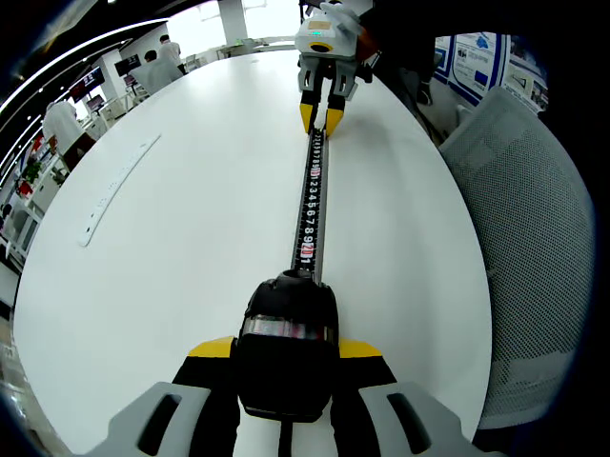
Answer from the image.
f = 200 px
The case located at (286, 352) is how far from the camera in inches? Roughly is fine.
3
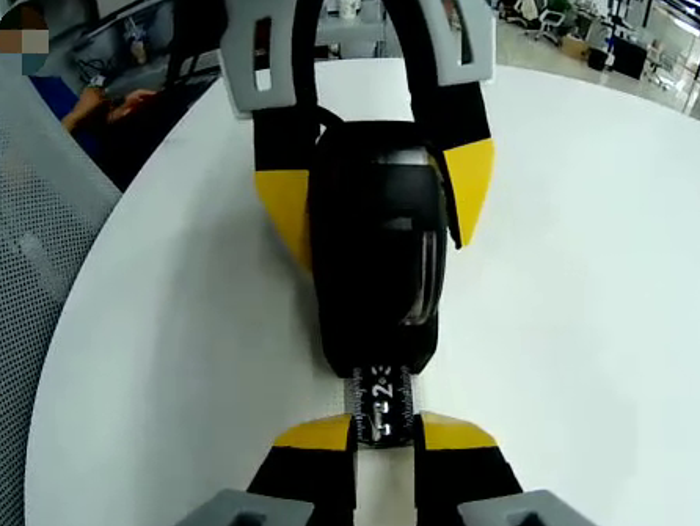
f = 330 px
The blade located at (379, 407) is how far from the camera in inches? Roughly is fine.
5
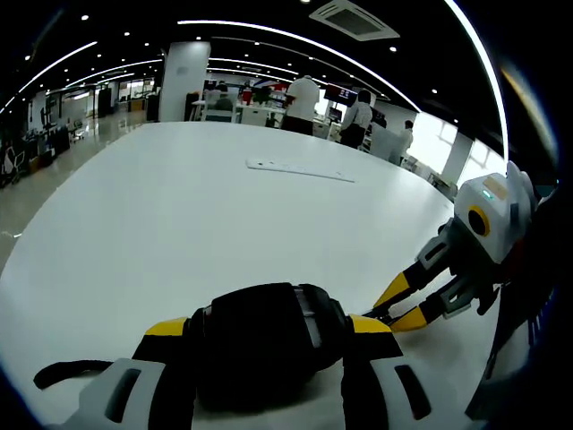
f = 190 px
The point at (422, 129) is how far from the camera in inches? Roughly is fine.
153
